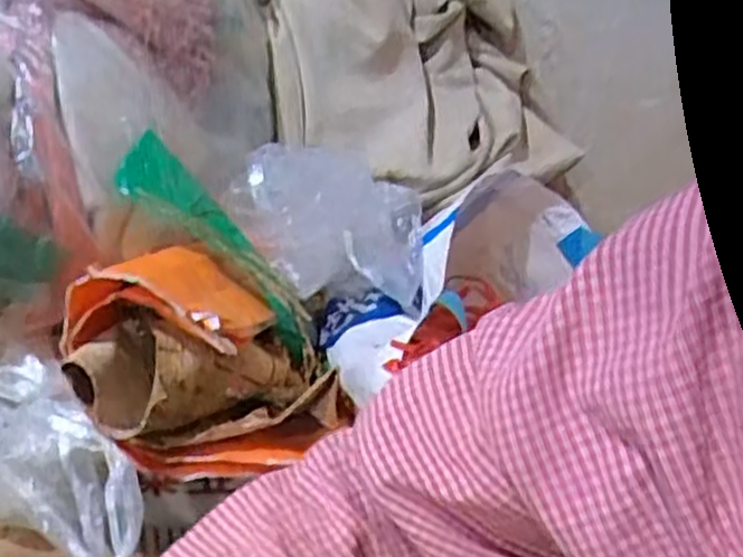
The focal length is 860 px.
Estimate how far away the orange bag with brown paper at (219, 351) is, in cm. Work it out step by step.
Endpoints: (89, 270), (280, 468)
Real size ≈ 17.4 cm
Size in pixels = √((280 − 89)² + (468 − 270)²) = 275 px
Distance from the camera = focal length × real size ÷ size in pixels = 860 × 17.4 ÷ 275 = 54.4 cm
